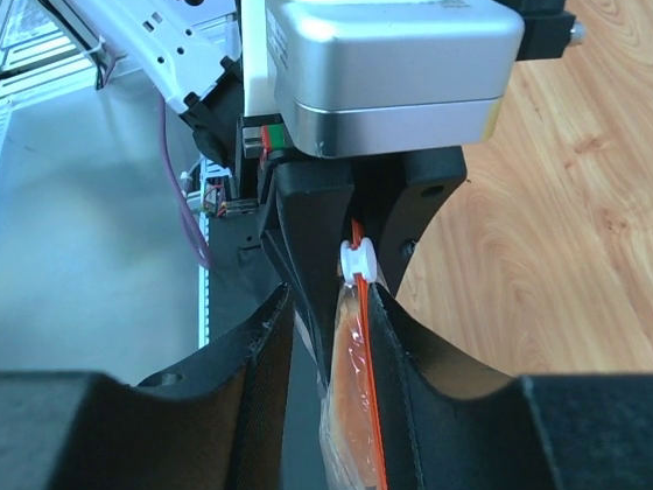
Along the camera's viewing axis, the point at (526, 201) is 43.7 centimeters out.
Behind the point at (627, 114), at a greater camera distance, sits the point at (82, 203), by 15.2 centimeters.
Going straight from the point at (366, 37) to the point at (627, 114) covers 49.2 centimeters.
The point at (366, 37) is at a depth of 6.8 centimeters.
The Euclidean distance from the point at (192, 299) to the point at (526, 201) measures 35.8 centimeters.
Between the point at (425, 21) and the point at (264, 93), the one closer to the camera is the point at (425, 21).
The estimated depth of the point at (192, 299) from the camera is 48.9 centimeters.
